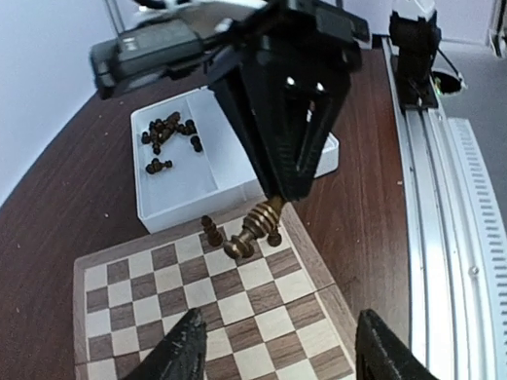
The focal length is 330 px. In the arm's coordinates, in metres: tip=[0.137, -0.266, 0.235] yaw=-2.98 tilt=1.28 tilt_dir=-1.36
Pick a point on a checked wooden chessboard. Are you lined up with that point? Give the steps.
Checked wooden chessboard: at (276, 316)
Going straight down, the gripper lands: below the picture
Error right in the picture ≈ -0.034 m
Error up in the picture ≈ 0.078 m
Picture right, in the arm's axes = (cos(yaw), sin(yaw)) = (cos(-2.98), sin(-2.98)) = (-0.987, -0.161)
Picture up, in the arm's axes = (-sin(yaw), cos(yaw)) = (0.161, -0.987)
Move = error right * picture right + error up * picture up = -0.034 * (-0.987, -0.161) + 0.078 * (0.161, -0.987) = (0.046, -0.072) m
Target = tip + move = (0.137, -0.266) + (0.046, -0.072) = (0.183, -0.338) m
Distance to move = sqrt(0.046^2 + (-0.072)^2) = 0.085 m
Lined up (within 0.02 m)? 0.085 >= 0.02, so no
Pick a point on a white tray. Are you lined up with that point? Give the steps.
White tray: at (203, 172)
Going straight down, the gripper lands: below the picture
Error right in the picture ≈ -0.148 m
Error up in the picture ≈ 0.301 m
Picture right, in the arm's axes = (cos(yaw), sin(yaw)) = (cos(-2.98), sin(-2.98)) = (-0.987, -0.161)
Picture up, in the arm's axes = (-sin(yaw), cos(yaw)) = (0.161, -0.987)
Move = error right * picture right + error up * picture up = -0.148 * (-0.987, -0.161) + 0.301 * (0.161, -0.987) = (0.195, -0.273) m
Target = tip + move = (0.137, -0.266) + (0.195, -0.273) = (0.332, -0.539) m
Distance to move = sqrt(0.195^2 + (-0.273)^2) = 0.335 m
Lined up (within 0.02 m)? 0.335 >= 0.02, so no
